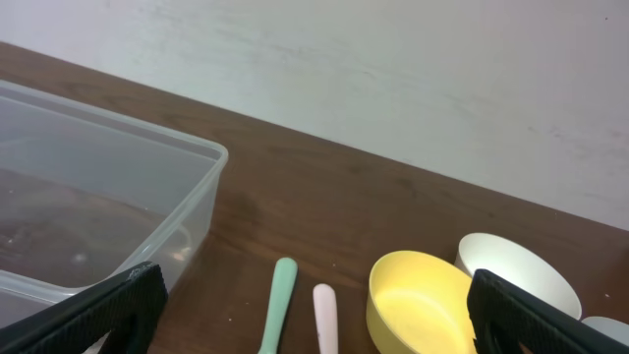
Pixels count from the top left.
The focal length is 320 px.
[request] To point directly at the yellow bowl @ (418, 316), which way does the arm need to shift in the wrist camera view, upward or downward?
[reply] Down
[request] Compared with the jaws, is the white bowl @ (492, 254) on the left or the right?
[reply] Right
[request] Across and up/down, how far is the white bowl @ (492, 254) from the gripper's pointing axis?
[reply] Right by 8.6 in / down by 6.9 in
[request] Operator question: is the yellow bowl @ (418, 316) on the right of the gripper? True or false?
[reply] True
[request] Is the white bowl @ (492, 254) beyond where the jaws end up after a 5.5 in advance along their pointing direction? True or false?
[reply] True
